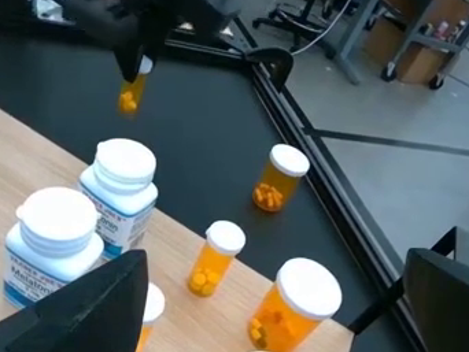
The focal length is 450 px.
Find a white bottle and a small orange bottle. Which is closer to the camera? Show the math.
White bottle: at (52, 243), depth ≈ 23.3 cm
Small orange bottle: at (225, 236), depth ≈ 30.6 cm
Compare the depths: 23.3 < 30.6
Closer: white bottle
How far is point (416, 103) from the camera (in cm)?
342.5
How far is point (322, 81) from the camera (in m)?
3.076
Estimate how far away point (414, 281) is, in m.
0.102
